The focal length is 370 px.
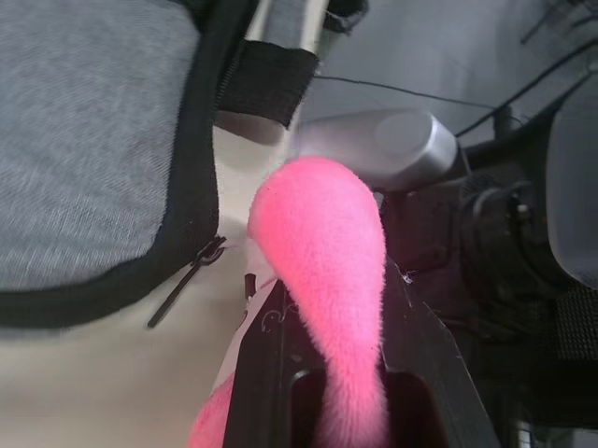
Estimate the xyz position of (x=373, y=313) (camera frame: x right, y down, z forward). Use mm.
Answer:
(12, 15, 61)

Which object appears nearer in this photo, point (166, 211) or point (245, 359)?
point (245, 359)

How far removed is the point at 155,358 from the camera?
0.372ft

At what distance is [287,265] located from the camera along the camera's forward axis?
0.065 m

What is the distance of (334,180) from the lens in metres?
0.072

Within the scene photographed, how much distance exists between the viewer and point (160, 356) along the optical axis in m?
0.114

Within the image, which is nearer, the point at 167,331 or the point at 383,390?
the point at 383,390

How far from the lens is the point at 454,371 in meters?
0.058

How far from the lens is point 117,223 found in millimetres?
113

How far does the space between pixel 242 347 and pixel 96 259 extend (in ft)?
0.232

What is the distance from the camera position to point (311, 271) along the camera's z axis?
0.062 metres

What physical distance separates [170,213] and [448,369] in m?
0.097

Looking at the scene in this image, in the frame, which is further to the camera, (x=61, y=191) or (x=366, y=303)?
(x=61, y=191)

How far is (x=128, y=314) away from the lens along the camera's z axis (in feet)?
0.375

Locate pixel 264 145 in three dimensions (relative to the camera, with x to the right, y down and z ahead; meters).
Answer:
(-0.015, -0.035, 0.162)

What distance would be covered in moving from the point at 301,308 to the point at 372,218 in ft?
0.075

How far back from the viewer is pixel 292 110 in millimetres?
167

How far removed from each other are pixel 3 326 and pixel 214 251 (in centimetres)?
6.4

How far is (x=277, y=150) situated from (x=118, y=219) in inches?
3.05

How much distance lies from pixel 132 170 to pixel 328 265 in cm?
8.6

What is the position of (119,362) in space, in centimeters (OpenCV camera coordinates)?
(-5.4, 4.2, 11.0)
